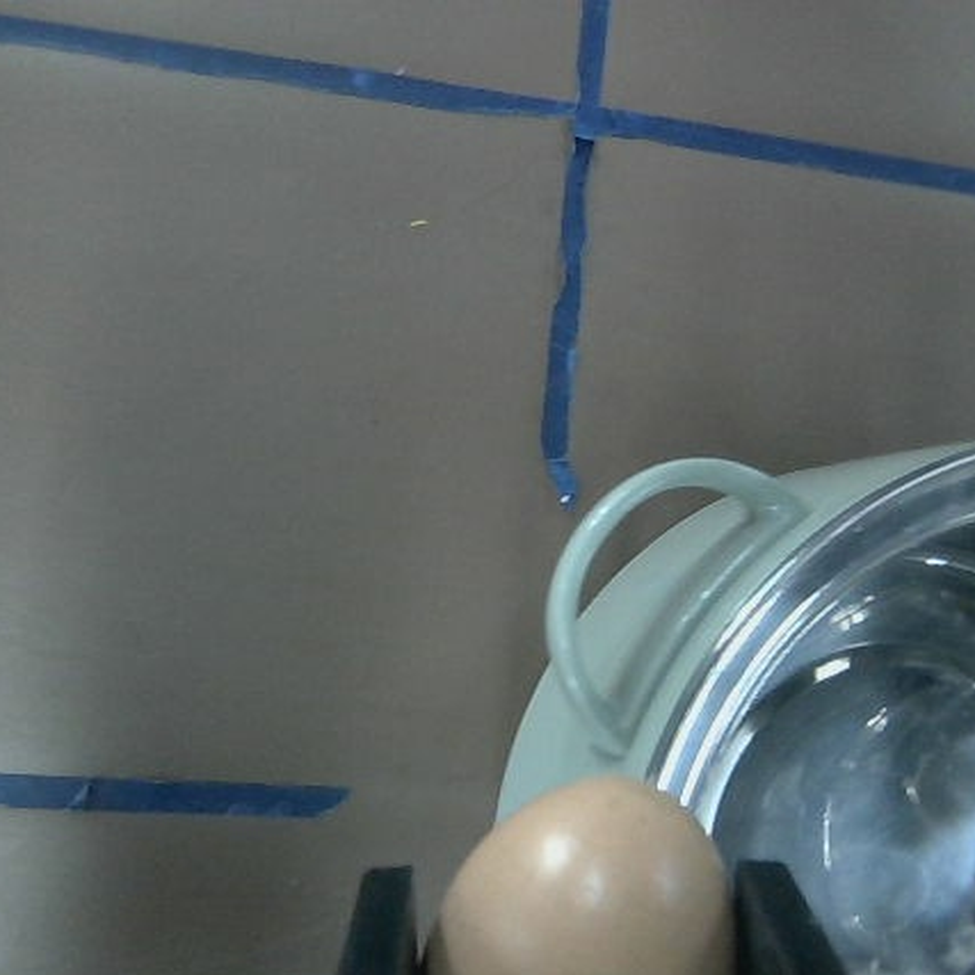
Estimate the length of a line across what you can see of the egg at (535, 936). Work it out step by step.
Real span ≈ 4.3 cm
Opposite edges: (430, 936), (731, 936)
Span in the image = 731 - 430 = 301 px
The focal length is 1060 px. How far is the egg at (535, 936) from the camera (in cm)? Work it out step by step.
Distance = focal length * real span / span in the image = 1060 * 4.3 / 301 = 15.1 cm
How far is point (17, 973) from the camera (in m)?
0.31
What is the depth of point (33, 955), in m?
0.31
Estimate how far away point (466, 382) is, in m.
0.35
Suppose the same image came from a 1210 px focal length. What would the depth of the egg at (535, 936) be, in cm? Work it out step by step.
Distance = focal length * real span / span in the image = 1210 * 4.3 / 301 = 17.3 cm
